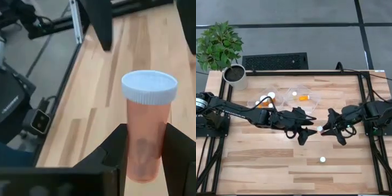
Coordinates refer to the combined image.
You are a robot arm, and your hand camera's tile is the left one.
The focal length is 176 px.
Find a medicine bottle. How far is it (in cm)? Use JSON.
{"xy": [148, 122], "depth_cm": 8.2}
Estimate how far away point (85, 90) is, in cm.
45.1
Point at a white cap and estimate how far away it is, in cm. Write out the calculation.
Location: (149, 86)
Opposite edges: (122, 87), (177, 87)
Apparent size = 177 − 122 = 55 px
Physical size ≈ 2.4 cm
Distance from the camera = focal length × physical size ÷ apparent size = 176 × 2.4 ÷ 55 = 7.7 cm
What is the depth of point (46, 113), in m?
0.406
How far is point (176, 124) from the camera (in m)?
0.316
